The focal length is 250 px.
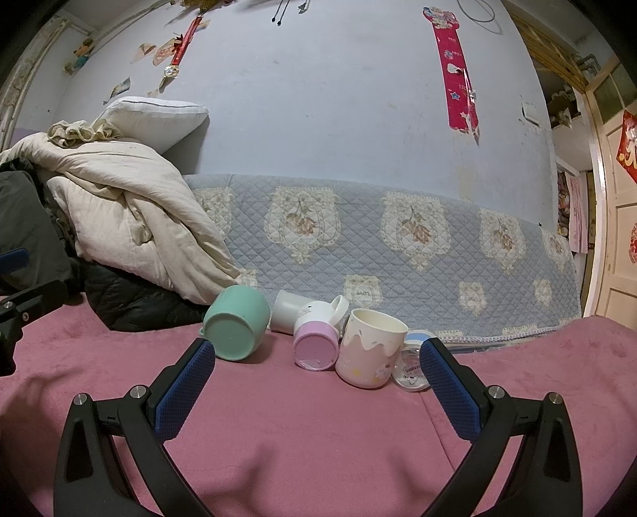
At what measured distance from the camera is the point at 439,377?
3.36 inches

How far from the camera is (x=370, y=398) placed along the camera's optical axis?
27.9 cm

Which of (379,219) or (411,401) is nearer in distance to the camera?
(411,401)

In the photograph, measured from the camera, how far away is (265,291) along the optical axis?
565 millimetres

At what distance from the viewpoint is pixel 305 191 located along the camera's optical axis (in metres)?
0.619

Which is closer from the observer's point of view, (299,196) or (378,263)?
(378,263)

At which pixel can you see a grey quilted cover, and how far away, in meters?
(398, 239), 0.580 meters

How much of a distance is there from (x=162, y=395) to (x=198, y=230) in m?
0.406

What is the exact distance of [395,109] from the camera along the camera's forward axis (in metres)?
0.640

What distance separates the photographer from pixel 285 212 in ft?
2.017

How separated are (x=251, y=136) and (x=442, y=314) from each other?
2.504ft

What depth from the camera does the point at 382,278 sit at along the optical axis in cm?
56.6

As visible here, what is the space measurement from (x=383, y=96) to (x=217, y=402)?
88.3 centimetres

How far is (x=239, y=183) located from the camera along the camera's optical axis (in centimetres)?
63.8

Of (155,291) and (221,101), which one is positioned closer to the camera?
(155,291)

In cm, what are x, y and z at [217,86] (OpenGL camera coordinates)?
(-38.1, 69.1, -68.0)

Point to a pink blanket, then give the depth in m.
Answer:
[311, 430], 0.206 m

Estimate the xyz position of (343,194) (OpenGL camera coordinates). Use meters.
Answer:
(0.066, 0.190, -0.609)

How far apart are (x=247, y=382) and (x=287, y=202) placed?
1.543 feet
